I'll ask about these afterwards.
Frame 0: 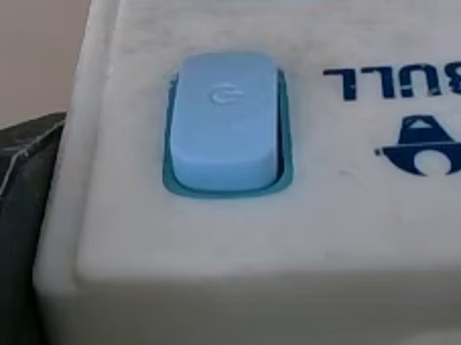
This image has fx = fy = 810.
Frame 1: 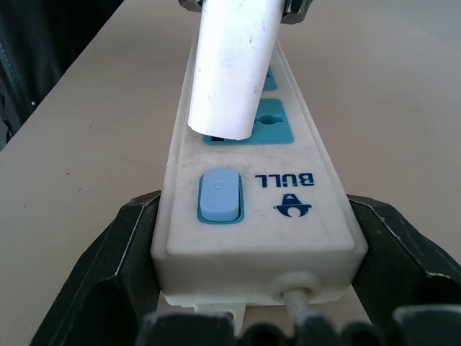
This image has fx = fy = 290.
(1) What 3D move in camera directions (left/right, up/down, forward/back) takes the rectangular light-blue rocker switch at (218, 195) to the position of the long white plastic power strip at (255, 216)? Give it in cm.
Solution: right by 1.0; down by 0.6; back by 0.1
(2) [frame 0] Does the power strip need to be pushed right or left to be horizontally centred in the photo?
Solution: left
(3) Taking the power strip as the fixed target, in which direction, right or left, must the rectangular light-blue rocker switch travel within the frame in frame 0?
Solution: right
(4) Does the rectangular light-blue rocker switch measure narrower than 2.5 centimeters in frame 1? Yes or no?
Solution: Yes
